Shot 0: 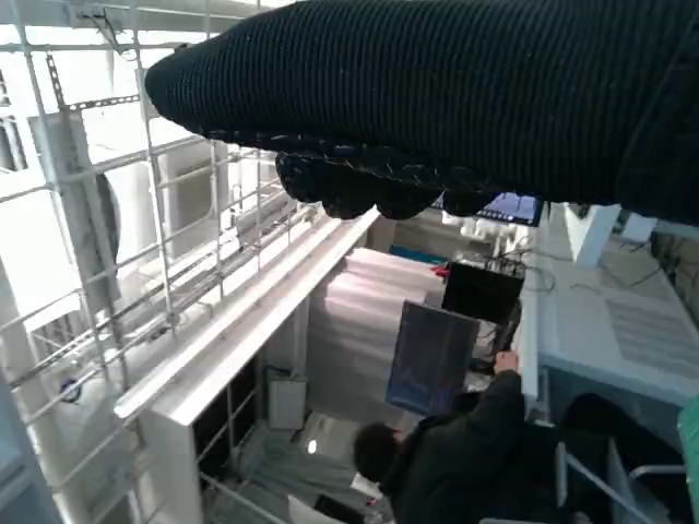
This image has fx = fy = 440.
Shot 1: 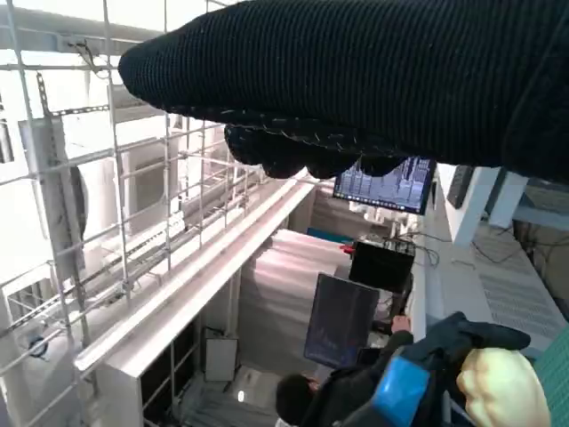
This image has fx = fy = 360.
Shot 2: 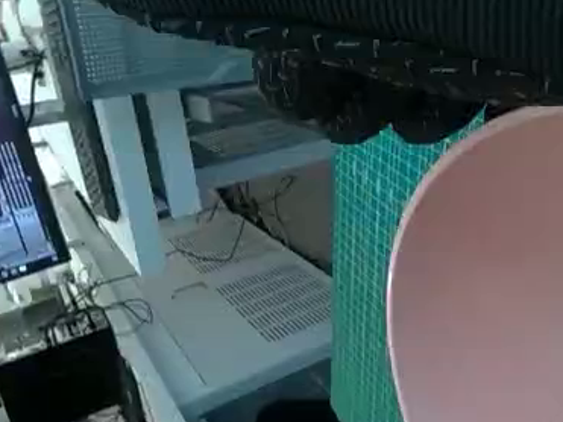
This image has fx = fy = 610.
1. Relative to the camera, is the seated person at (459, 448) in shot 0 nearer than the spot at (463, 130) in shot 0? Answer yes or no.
no
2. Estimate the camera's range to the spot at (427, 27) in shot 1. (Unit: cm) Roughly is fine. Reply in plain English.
In camera coordinates, the spot at (427, 27) in shot 1 has a depth of 6 cm.
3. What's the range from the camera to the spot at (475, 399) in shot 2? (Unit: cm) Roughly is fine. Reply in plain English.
The spot at (475, 399) in shot 2 appears at a camera distance of 18 cm.
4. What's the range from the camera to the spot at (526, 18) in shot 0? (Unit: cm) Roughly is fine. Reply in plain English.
The photo places the spot at (526, 18) in shot 0 at a depth of 6 cm.
